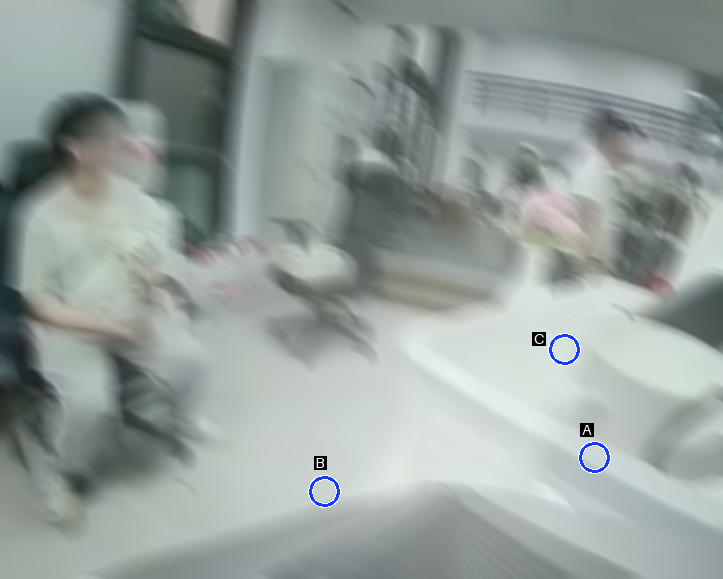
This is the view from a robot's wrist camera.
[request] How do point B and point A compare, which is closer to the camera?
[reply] point A
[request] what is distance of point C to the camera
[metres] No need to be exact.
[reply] 0.3 m
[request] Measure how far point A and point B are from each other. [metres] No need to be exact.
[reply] 1.4 m
